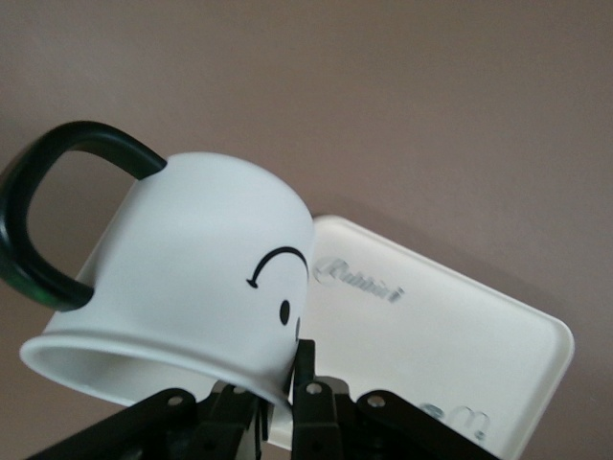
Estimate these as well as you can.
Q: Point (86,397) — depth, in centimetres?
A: 33.1 centimetres
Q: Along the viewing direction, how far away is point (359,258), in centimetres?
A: 34.0 centimetres
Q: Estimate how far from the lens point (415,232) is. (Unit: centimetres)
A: 34.8 centimetres
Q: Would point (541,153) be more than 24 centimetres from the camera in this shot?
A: yes
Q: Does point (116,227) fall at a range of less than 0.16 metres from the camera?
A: yes
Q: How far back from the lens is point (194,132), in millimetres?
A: 315 millimetres
